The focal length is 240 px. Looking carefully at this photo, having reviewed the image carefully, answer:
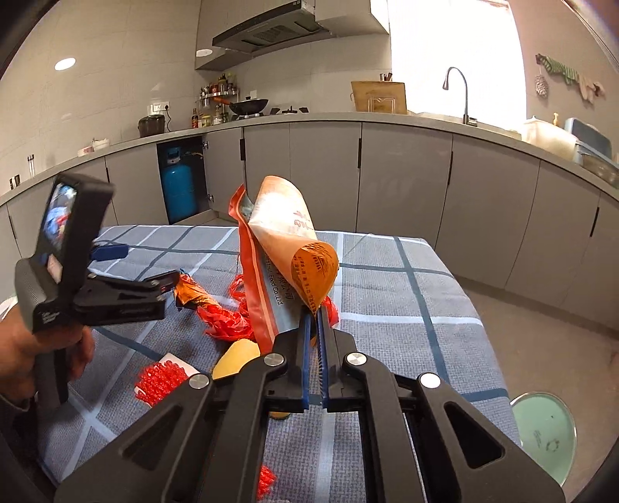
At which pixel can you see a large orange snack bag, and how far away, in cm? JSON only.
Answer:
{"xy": [288, 247], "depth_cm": 10.7}

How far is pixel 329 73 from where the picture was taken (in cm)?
141.1

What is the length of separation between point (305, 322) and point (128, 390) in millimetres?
202

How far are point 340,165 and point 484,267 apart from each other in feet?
2.884

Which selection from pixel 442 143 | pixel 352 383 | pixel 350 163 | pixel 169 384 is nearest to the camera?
pixel 352 383

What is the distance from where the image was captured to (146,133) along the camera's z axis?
133.5 centimetres

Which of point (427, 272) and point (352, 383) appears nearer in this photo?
point (352, 383)

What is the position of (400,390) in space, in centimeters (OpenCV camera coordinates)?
(3.0, 4.6, 6.6)

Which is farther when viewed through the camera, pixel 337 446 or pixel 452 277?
pixel 452 277

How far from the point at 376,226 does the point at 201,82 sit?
87.83 inches

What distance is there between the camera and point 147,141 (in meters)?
1.185

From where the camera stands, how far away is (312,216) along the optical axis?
137.4 centimetres

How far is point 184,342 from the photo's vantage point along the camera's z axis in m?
0.215

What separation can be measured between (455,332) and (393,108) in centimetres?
141.0

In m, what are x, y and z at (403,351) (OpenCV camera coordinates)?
(0.092, 0.097, 0.210)

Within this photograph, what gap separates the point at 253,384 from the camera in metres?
0.065

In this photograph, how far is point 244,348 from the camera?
0.183 metres

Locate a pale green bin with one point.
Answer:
(546,430)

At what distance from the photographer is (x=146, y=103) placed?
1.434 metres
